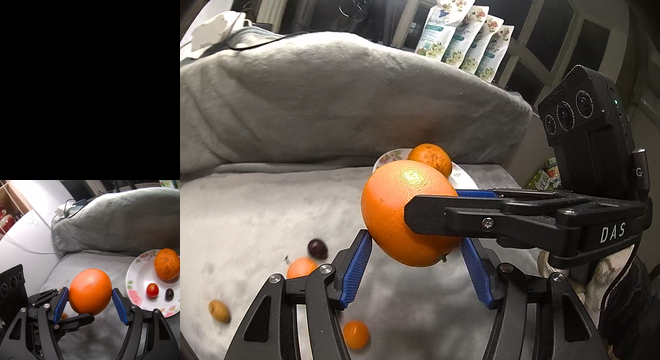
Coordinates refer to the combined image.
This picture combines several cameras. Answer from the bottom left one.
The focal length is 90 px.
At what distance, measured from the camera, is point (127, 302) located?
8.2cm

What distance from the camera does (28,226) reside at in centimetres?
34.7

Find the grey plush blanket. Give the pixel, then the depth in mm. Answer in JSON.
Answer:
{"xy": [103, 265], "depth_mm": 303}

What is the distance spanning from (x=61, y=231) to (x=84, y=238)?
0.172 meters

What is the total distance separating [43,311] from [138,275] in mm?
212

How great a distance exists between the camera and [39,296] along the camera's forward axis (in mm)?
155

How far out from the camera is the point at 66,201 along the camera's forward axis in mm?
452

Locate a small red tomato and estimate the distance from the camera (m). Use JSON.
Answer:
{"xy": [152, 290], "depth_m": 0.139}

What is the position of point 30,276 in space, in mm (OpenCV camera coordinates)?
(-350, 38, 413)

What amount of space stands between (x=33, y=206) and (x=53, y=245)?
29.9 centimetres

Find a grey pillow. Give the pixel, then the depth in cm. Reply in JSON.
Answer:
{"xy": [116, 221], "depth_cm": 18.0}

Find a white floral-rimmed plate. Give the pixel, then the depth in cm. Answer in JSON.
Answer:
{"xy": [133, 279], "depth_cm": 18.9}

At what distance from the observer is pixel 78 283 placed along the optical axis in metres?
0.114

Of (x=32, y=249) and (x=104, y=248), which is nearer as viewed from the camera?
(x=104, y=248)

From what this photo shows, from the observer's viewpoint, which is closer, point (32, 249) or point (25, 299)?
point (25, 299)

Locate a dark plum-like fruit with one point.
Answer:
[169, 294]

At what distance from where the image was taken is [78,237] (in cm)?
33.3

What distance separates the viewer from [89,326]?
0.619 ft

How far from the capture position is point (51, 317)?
61 millimetres

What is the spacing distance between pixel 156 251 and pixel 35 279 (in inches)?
23.10

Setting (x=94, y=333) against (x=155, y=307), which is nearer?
(x=155, y=307)

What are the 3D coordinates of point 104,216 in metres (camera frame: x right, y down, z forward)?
(0.037, -0.139, 0.187)

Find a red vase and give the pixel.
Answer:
[3, 221]
